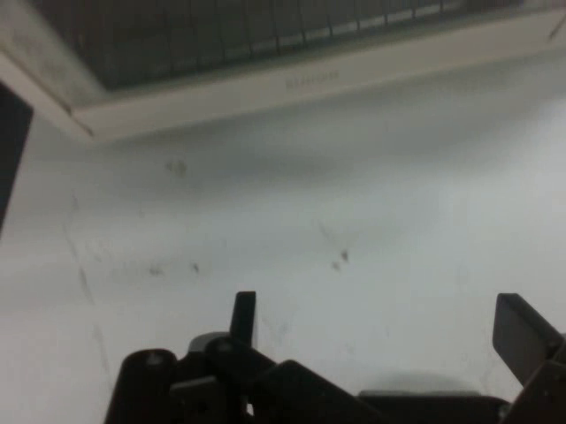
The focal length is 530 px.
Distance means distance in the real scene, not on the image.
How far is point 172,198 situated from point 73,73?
13.8cm

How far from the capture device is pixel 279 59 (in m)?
0.414

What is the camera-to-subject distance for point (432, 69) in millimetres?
438

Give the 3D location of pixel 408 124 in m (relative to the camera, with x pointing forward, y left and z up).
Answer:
(0.468, -0.109, 0.076)

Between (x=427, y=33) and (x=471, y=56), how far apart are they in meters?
0.049

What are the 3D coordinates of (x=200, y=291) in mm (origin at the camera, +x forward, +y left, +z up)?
(453, 70, -68)

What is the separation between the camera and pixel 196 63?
476 mm

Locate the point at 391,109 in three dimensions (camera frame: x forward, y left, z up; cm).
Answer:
(47.4, -9.5, 9.1)

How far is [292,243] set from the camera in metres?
0.454

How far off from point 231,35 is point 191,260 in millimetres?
199

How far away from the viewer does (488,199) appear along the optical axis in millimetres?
443

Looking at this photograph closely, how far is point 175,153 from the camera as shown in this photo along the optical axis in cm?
48.9

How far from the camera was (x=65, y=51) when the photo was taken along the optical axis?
14.29 inches

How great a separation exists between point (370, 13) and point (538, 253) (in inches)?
9.51

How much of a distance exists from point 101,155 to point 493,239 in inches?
13.86

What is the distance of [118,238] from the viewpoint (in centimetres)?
47.4

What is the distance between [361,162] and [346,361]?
0.552ft

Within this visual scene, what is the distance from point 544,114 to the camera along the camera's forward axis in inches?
17.95
